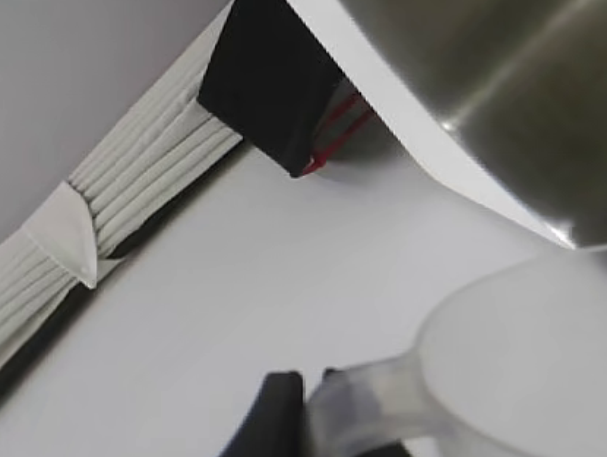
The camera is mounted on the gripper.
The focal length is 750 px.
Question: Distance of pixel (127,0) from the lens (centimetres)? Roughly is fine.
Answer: About 64 centimetres.

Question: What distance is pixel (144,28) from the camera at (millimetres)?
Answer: About 657 millimetres.

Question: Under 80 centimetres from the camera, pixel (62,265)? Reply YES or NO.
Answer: YES.

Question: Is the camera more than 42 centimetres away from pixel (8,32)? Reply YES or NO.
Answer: YES.

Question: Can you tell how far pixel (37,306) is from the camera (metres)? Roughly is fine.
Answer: About 0.61 metres.

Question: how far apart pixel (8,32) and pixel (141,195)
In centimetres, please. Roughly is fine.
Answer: About 16 centimetres.

